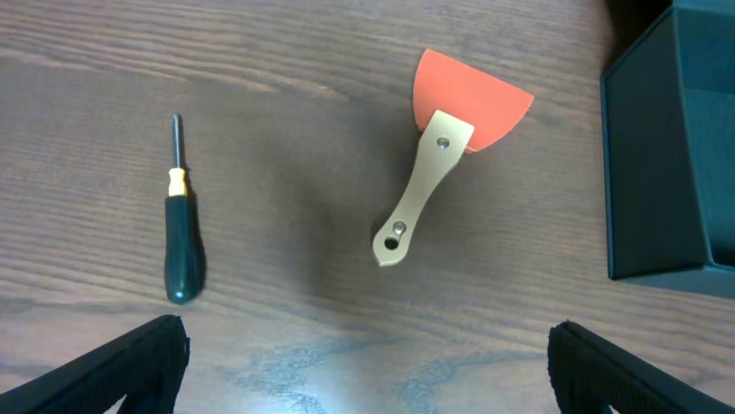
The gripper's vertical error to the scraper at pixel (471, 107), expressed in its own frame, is 1.2 centimetres up.
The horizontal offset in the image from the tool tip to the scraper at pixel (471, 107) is 8.2 centimetres right.
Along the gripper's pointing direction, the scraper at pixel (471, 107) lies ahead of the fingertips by 23.5 centimetres.
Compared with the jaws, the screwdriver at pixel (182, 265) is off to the left.
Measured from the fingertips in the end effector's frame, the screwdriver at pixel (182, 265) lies 12.8 centimetres left, 7.4 centimetres down and 13.9 centimetres forward.
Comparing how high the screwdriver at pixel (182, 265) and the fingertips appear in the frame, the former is higher.
